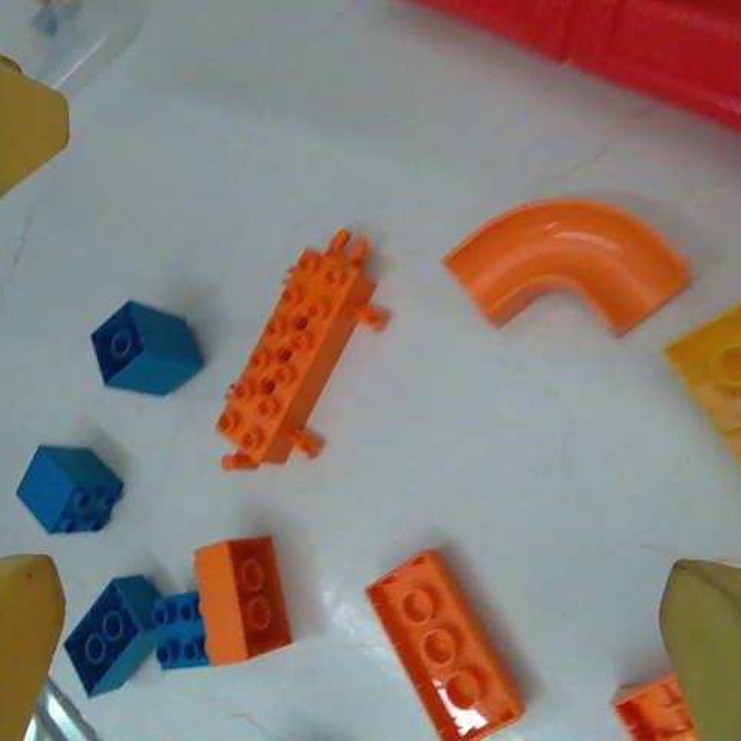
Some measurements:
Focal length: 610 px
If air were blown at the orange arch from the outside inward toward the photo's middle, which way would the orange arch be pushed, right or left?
Left

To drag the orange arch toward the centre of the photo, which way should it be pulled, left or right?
Left

